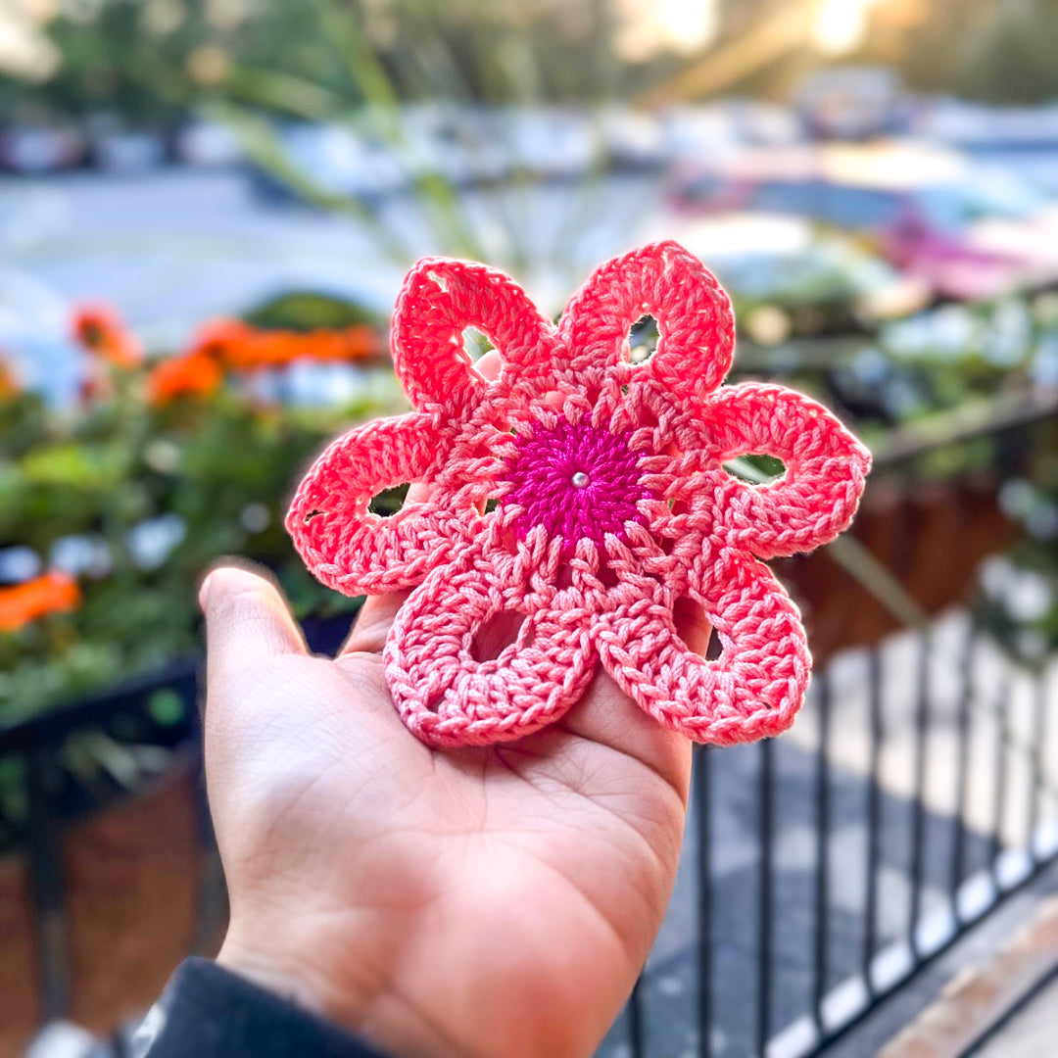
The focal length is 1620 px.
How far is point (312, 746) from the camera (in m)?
0.331
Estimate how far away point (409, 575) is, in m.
0.353
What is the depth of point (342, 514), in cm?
35.9
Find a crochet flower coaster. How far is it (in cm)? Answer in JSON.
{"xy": [579, 504], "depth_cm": 34.9}
